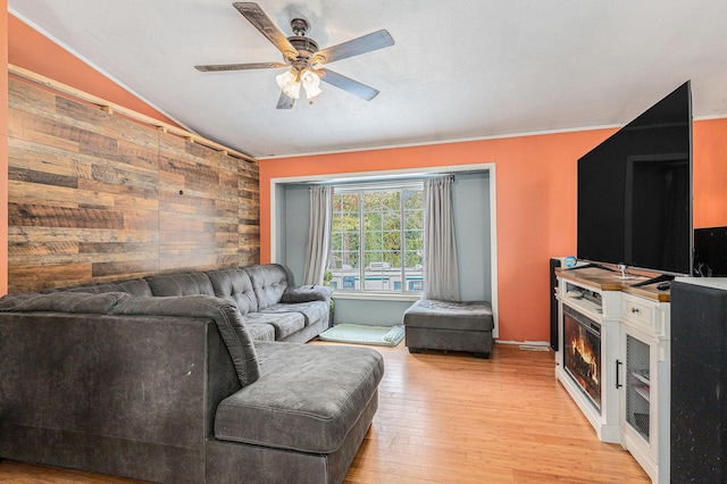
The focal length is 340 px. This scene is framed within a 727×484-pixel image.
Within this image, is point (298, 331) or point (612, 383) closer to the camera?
point (612, 383)

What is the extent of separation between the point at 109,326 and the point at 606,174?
10.7 ft

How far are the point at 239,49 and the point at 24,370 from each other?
2.58 m

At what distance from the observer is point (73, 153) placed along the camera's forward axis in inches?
103

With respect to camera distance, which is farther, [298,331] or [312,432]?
[298,331]

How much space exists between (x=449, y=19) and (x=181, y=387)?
278 cm

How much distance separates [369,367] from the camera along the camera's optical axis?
200 cm

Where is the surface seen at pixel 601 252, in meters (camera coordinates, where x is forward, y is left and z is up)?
(2.55, -1.79, -0.08)

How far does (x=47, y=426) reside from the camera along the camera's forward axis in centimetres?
171

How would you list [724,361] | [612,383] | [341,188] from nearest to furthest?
1. [724,361]
2. [612,383]
3. [341,188]

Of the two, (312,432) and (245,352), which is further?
(245,352)

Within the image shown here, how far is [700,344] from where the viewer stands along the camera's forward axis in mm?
600

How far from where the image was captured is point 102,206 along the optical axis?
284 centimetres

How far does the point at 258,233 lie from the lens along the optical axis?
16.6ft

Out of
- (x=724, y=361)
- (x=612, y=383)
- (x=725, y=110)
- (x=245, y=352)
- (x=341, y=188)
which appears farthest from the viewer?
(x=341, y=188)

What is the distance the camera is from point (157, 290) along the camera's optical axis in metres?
3.02

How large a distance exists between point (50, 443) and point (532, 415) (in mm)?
2844

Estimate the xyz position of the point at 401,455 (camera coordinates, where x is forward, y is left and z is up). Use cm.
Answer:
(193, -22, -121)

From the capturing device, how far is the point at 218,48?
9.18 ft

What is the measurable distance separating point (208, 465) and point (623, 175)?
2892 mm

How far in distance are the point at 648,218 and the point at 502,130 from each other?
2.30m

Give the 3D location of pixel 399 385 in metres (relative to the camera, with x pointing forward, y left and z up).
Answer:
(2.91, -0.31, -1.23)

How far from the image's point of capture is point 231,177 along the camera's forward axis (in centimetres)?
448
